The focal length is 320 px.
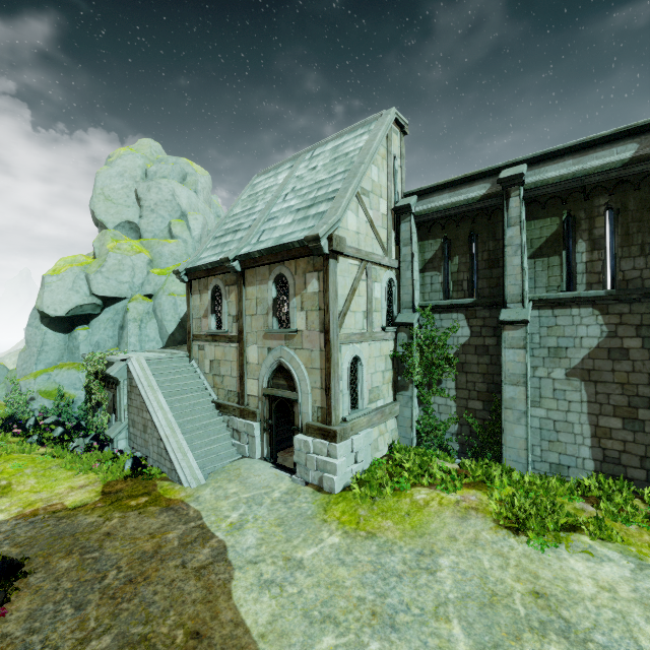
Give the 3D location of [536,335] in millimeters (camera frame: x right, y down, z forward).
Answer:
(6735, 339, 10336)

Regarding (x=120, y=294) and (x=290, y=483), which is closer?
(x=290, y=483)

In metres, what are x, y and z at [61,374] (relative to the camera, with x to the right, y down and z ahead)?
(-14.82, 2.77, 18.28)

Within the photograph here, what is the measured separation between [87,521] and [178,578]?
12.6 ft

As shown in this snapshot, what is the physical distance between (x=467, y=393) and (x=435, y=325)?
107 inches

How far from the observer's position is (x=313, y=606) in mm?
5770

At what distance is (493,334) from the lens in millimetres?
11141

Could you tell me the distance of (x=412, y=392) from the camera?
483 inches

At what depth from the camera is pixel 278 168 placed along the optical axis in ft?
54.4

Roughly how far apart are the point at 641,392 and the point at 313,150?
14.9 meters

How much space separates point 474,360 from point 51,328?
72.9 ft

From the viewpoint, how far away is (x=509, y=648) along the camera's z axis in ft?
16.3

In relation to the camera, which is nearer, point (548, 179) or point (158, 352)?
point (548, 179)

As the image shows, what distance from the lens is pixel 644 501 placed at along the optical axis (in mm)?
8344

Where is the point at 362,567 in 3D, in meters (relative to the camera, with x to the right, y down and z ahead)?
(0.76, 4.98, 6.69)

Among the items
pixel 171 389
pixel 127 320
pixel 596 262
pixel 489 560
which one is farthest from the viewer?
pixel 127 320

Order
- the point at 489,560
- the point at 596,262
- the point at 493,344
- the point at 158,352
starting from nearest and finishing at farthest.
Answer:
the point at 489,560
the point at 596,262
the point at 493,344
the point at 158,352

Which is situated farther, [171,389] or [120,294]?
[120,294]

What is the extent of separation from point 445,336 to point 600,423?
493cm

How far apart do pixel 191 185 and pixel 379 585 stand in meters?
26.2

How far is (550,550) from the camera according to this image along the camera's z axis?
22.0 ft

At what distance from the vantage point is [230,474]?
1091cm

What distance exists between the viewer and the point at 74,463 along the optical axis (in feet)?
38.8
